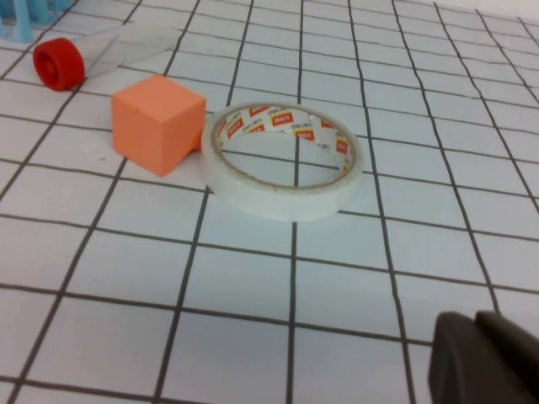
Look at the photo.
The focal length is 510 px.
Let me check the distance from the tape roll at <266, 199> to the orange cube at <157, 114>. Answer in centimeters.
7.0

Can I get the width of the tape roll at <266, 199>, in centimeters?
8.9

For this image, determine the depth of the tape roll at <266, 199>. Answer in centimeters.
25.5

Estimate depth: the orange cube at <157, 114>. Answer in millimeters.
256

